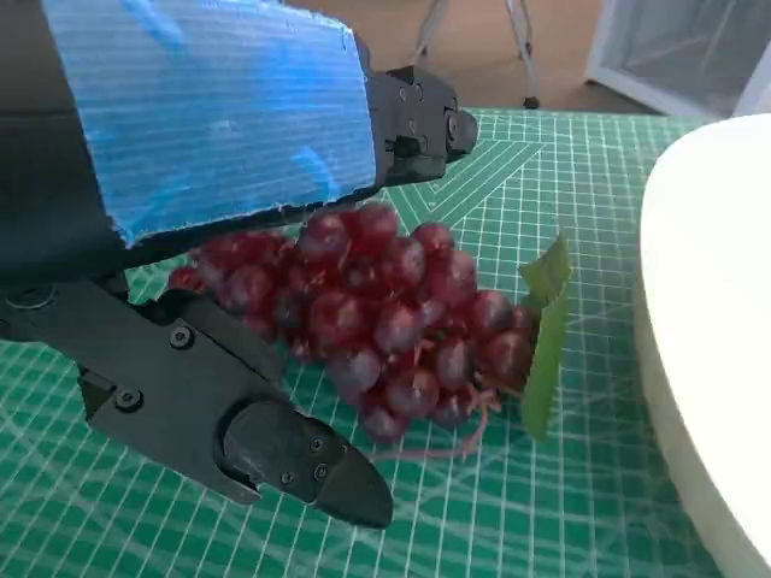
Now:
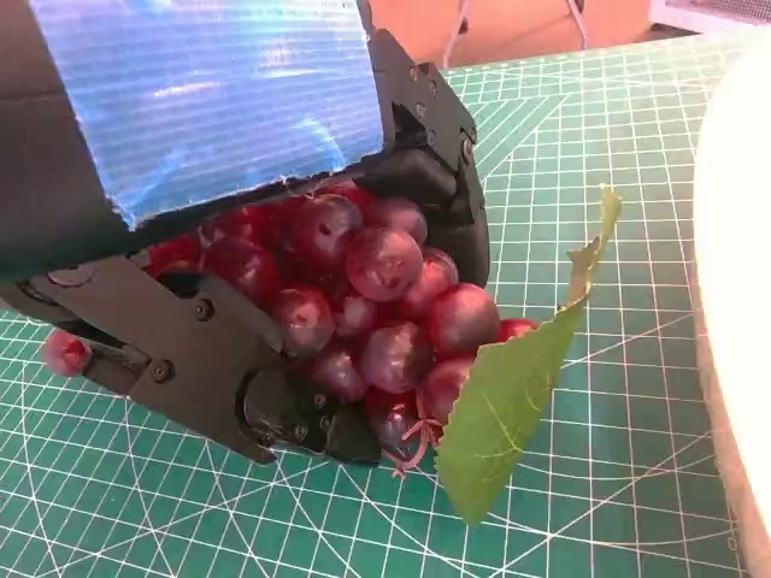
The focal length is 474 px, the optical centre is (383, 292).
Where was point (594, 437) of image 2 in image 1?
[563, 372]
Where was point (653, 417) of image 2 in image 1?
[599, 362]
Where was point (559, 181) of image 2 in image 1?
[539, 207]
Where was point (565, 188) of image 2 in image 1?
[543, 212]
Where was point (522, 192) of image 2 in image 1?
[512, 211]
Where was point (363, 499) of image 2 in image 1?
hidden
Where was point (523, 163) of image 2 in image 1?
[512, 190]
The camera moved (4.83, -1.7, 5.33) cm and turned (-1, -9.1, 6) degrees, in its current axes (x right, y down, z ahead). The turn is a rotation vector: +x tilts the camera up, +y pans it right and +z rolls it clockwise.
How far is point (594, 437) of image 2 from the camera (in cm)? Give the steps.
Match in image 1: (563, 372)
Lens distortion: small
Without the rotation = (563, 372) rotated by (1, 9.1, -6) degrees = (663, 345)
Parallax in y = 345 - 437 = -92 px
Pixels from centre = 345 - 292 = 53 px
Depth = (focal length * move down - pixels from centre * move ahead) / parallax = (474 * (-1.7) - 53 * 5.33) / (-92) = (-805.8 - 282.49) / (-92) = -1088.29 / (-92) = 11.8 cm
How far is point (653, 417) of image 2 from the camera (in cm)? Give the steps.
Match in image 1: (599, 362)
Lens distortion: small
Without the rotation = (599, 362) rotated by (1, 9.1, -6) degrees = (704, 330)
Parallax in y = 330 - 417 = -87 px
Pixels from centre = 330 - 292 = 38 px
Depth = (focal length * move down - pixels from centre * move ahead) / parallax = (474 * (-1.7) - 38 * 5.33) / (-87) = (-805.8 - 202.54) / (-87) = -1008.34 / (-87) = 11.6 cm
